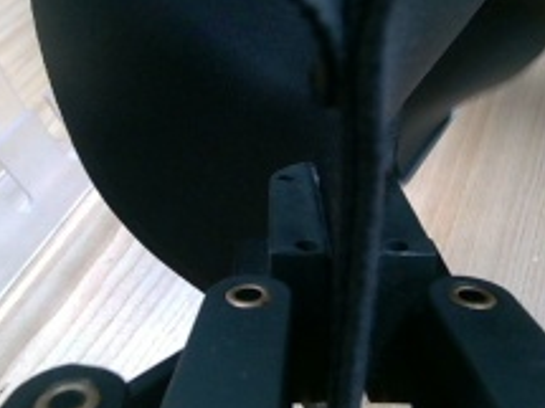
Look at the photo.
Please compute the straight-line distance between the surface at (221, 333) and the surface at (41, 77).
38.3 cm
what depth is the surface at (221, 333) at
6.6 cm
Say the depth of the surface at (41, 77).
39.5 cm
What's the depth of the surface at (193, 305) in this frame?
25.6 cm
